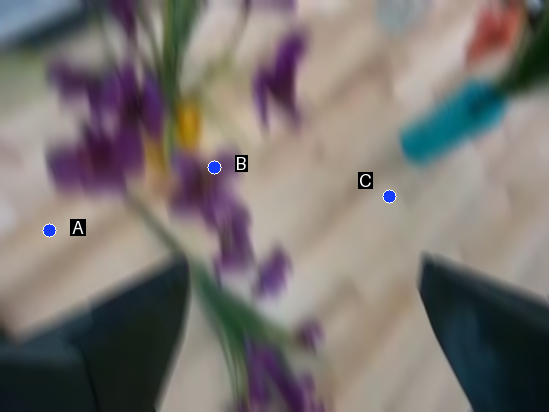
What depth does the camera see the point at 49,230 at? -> about 35.4 cm
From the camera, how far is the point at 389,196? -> about 47.1 cm
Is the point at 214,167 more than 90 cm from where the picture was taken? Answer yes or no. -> no
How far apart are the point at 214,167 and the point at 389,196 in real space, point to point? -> about 22.3 cm
